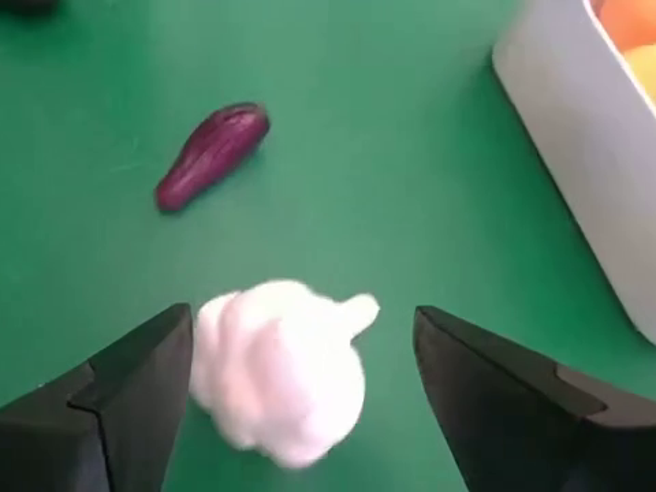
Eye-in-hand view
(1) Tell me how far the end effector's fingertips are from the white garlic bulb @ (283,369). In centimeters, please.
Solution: About 1.7cm.
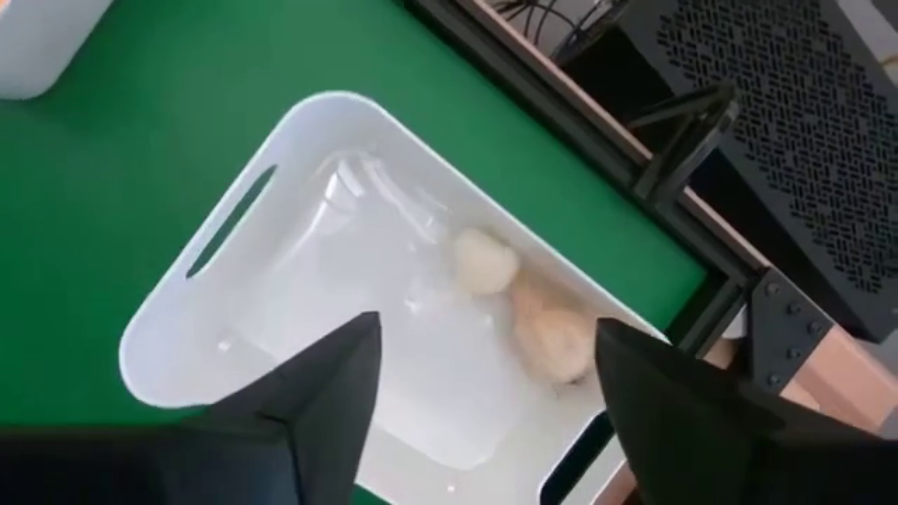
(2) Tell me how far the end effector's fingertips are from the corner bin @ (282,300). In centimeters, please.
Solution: About 16.4cm.
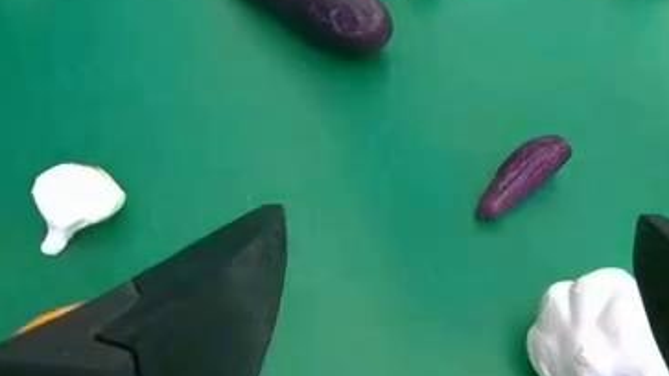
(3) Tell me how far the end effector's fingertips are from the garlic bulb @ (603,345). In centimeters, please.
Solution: About 13.5cm.
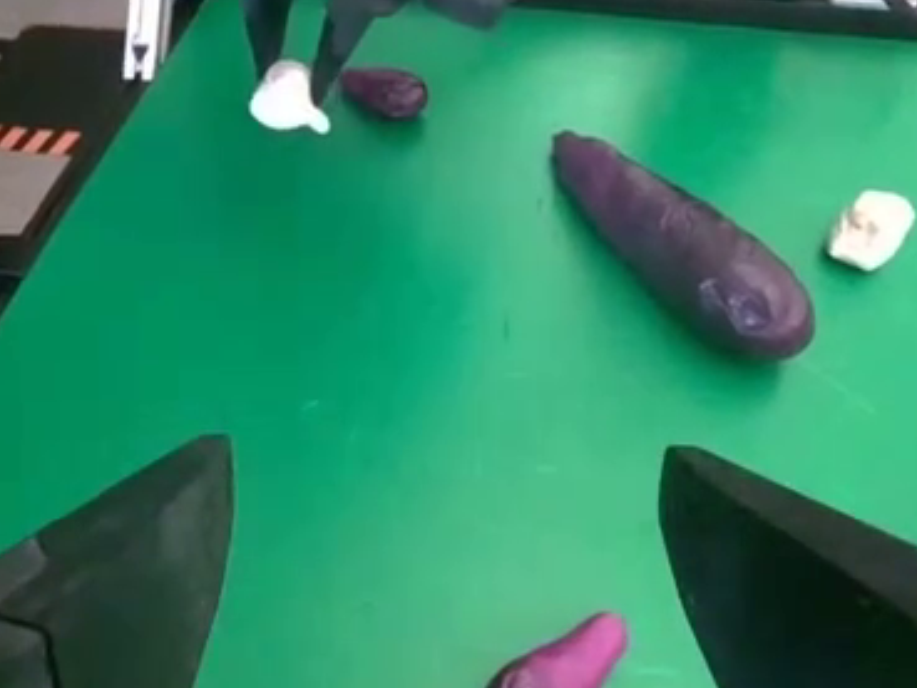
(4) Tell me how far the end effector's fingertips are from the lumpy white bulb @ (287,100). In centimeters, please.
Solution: About 30.5cm.
